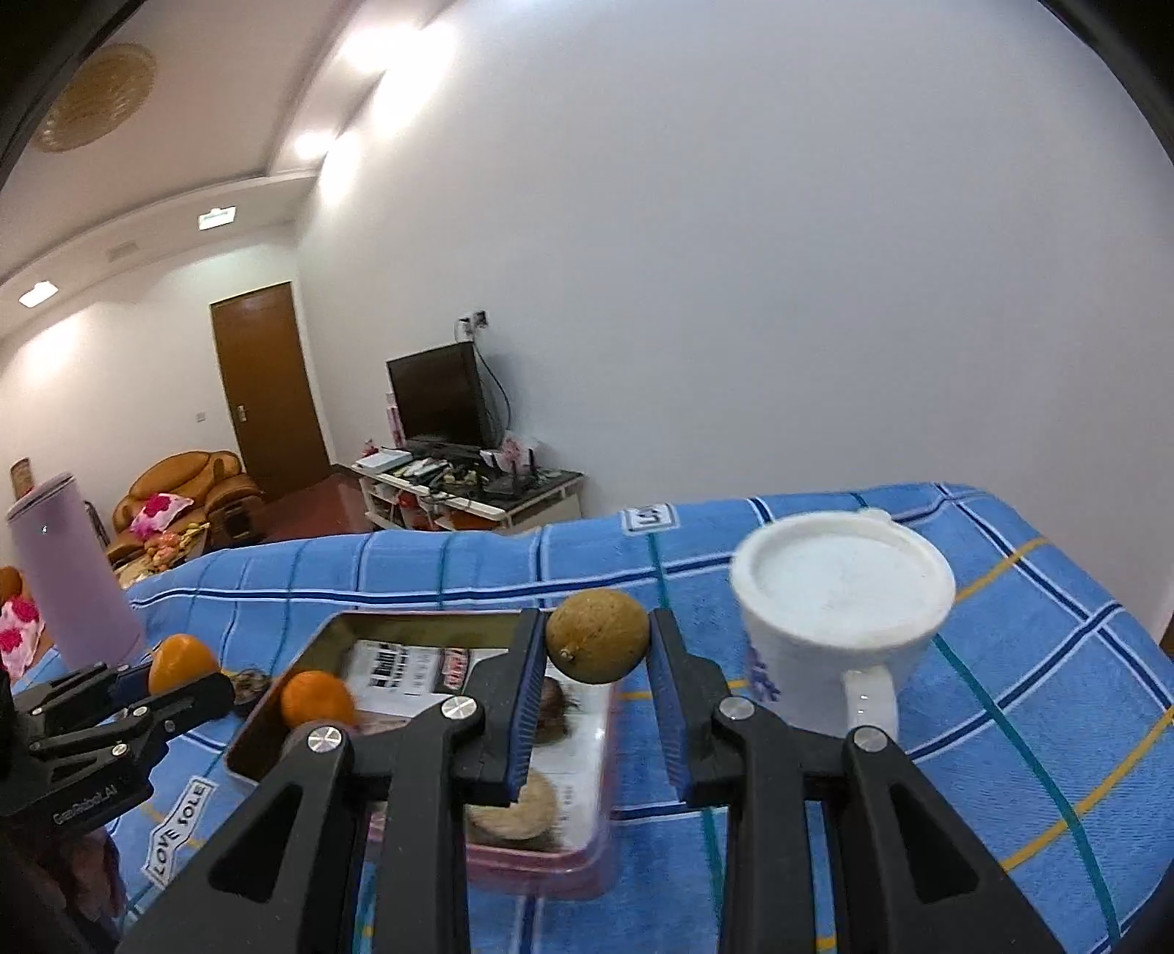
Along the horizontal axis of the image, is the brownish-yellow round fruit at x=596, y=637 left or right of the white mug?

left

The white mug is fixed. To meet it, should the brownish-yellow round fruit at x=596, y=637 go farther from the camera or closer to the camera? Reply with one of those two words.

farther

Is the brownish-yellow round fruit at x=596, y=637 narrow enough to grasp if the fingers open to 4 centimetres? Yes or no?

yes

